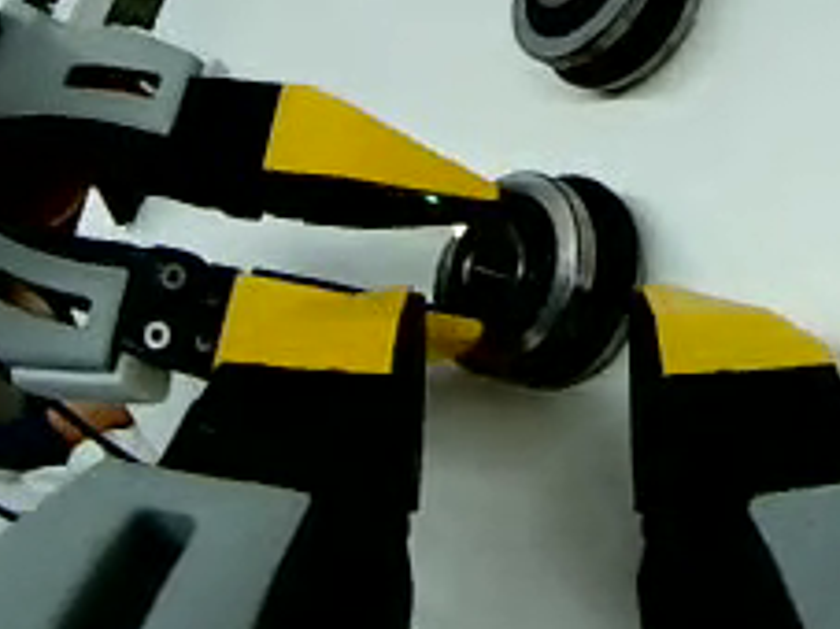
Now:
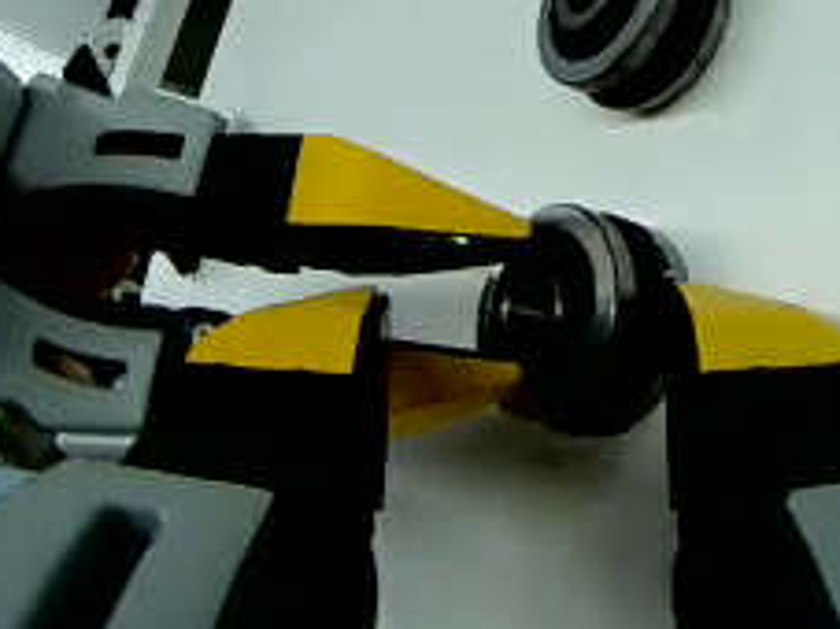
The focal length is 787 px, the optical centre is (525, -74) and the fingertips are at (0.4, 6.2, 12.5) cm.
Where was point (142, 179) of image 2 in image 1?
[114, 115]
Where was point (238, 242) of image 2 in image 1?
[208, 184]
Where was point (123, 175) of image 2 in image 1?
[95, 110]
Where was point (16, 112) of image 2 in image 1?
out of view
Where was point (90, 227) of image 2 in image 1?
[55, 159]
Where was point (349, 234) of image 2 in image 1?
[322, 185]
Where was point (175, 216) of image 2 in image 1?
[145, 154]
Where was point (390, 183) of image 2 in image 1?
[366, 138]
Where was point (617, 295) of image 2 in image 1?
[578, 260]
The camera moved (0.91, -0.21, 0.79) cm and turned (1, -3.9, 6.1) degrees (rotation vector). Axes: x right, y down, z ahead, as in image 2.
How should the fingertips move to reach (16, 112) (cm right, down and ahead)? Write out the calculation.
Match in image 1: out of view, so can't triangulate
Estimated depth ≈ 15.0 cm
Right of the camera ≈ -11.7 cm
Down from the camera ≈ 4.3 cm
Offset = (right, down, depth) - fingertips = (-11.7, 4.3, 15.0) - (0.4, 6.2, 12.5) = (-12.1, -1.9, 2.5) cm
Is that point where the fingertips would close? no
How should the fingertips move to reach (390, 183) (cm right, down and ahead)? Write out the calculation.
Match in image 1: (366, 138)
Lens distortion: small
With the camera's turn undone = (366, 138) rotated by (-1, 3.9, -6.1) degrees = (444, 163)
Parallax in x = 444 - 390 = 54 px
Pixels from centre = 444 - 525 = -81 px
Depth = (focal length × move right - pixels from centre × move ahead) / parallax = (787 × 0.91 - (-81) × 0.79) / 54 = (716.17 - (-63.99)) / 54 = 780.16 / 54 = 14.4 cm
Right of the camera ≈ -2.6 cm
Down from the camera ≈ 4.9 cm
Offset = (right, down, depth) - fingertips = (-2.6, 4.9, 14.4) - (0.4, 6.2, 12.5) = (-3.0, -1.3, 1.9) cm
Is that point where the fingertips would close? no
